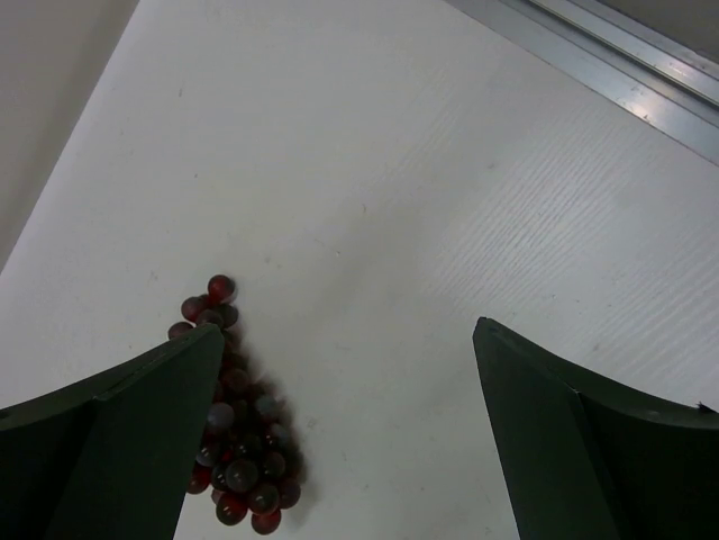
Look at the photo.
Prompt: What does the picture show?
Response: A bunch of dark red grapes lies on a white surface, partly behind the left one of two dark gripper fingers, with a metal rail at the top right.

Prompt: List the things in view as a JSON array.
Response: ["bunch of dark red grapes", "white surface", "metal rail", "two dark gripper fingers"]

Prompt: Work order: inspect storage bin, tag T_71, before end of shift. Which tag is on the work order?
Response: The tag on the work order is T_71.

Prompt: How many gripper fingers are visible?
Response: Two fingers

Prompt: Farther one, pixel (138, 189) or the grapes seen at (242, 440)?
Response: pixel (138, 189)

